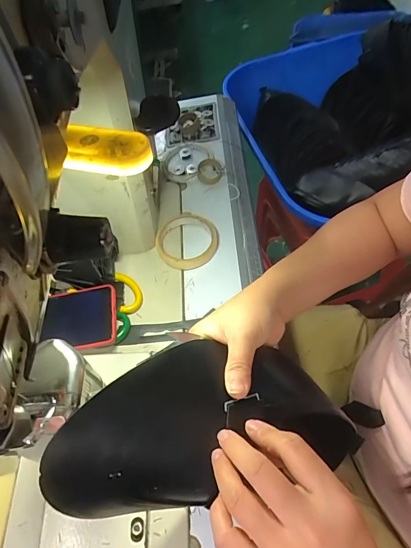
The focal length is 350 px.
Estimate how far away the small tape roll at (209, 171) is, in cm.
60.2
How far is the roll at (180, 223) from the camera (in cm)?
52.8
